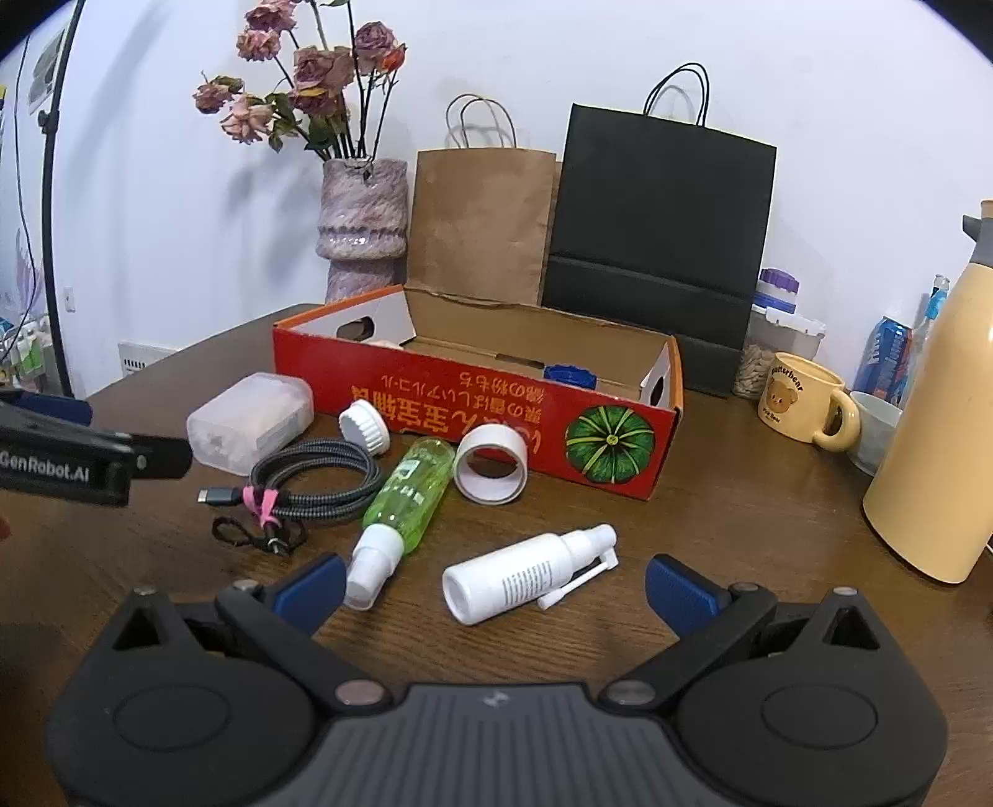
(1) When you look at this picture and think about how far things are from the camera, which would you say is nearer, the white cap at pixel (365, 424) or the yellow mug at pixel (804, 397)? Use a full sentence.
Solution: Of the white cap at pixel (365, 424) and the yellow mug at pixel (804, 397), the lower depth value goes to the white cap.
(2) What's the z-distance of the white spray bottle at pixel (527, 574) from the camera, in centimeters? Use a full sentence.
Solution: In camera coordinates, the white spray bottle at pixel (527, 574) has a depth of 20.4 cm.
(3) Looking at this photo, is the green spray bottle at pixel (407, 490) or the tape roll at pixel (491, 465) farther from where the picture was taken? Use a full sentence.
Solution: Comparing the green spray bottle at pixel (407, 490) with the tape roll at pixel (491, 465), the object at greater depth is the tape roll.
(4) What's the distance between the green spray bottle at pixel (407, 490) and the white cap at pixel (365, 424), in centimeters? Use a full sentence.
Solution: The green spray bottle at pixel (407, 490) and the white cap at pixel (365, 424) are 8.0 cm apart.
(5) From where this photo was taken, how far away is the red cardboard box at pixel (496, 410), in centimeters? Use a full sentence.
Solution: In camera coordinates, the red cardboard box at pixel (496, 410) has a depth of 31.2 cm.
